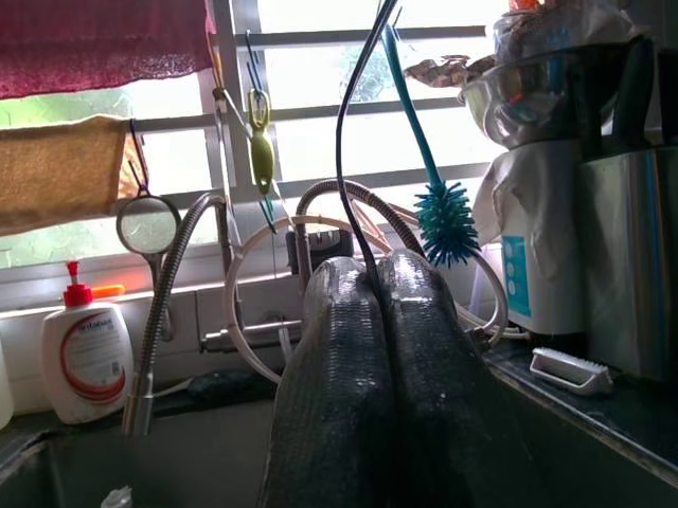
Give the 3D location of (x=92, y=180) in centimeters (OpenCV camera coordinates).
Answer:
(-31.1, -8.6, 51.3)

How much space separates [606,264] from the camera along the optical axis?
42.0cm

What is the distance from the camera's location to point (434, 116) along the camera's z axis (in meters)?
0.649

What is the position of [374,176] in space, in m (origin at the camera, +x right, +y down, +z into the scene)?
(0.047, -0.111, 0.631)

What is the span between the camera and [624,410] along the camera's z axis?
0.360 m

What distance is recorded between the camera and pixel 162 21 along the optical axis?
1.677 ft

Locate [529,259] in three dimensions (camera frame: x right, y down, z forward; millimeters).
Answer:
(217, 12, 486)

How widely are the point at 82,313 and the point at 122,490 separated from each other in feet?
0.652

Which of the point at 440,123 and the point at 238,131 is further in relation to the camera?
the point at 440,123

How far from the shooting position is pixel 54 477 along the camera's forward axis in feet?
1.511

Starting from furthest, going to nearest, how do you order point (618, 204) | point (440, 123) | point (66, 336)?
point (440, 123) → point (66, 336) → point (618, 204)

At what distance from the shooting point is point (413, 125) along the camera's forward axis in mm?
486

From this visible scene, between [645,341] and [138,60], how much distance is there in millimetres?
635

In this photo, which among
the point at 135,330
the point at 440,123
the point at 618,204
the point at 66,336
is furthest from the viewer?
the point at 440,123

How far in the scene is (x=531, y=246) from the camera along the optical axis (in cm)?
47.7

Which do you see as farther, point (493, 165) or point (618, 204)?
point (493, 165)

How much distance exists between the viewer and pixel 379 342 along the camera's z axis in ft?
0.215

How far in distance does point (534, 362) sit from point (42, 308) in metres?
0.609

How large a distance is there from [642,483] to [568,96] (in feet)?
1.201

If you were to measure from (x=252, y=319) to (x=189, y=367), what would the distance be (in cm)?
10.3

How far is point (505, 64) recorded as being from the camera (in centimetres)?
46.7

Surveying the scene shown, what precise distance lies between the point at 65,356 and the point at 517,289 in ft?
1.784

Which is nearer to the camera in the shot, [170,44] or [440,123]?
[170,44]
